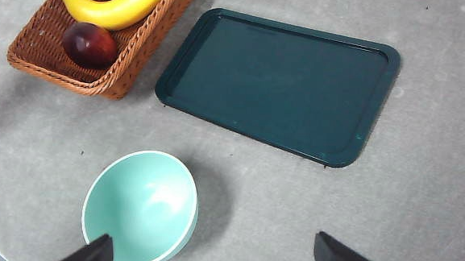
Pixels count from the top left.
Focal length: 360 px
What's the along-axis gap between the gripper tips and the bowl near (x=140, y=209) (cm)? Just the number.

25

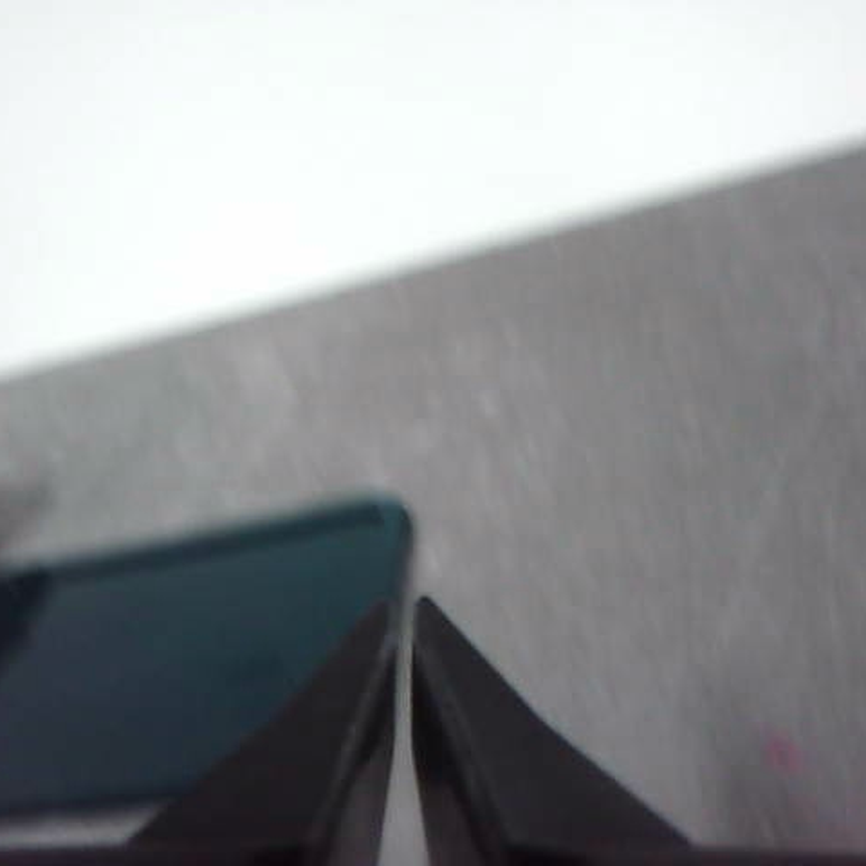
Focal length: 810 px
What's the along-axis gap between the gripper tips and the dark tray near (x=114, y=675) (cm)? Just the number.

21

